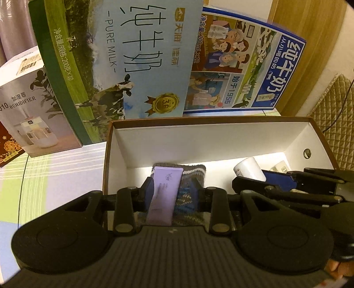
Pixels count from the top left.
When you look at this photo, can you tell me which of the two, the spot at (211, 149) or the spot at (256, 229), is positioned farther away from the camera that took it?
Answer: The more distant is the spot at (211, 149).
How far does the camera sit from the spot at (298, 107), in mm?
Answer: 682mm, roughly.
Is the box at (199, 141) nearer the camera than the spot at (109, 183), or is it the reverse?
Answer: The nearer one is the spot at (109, 183).
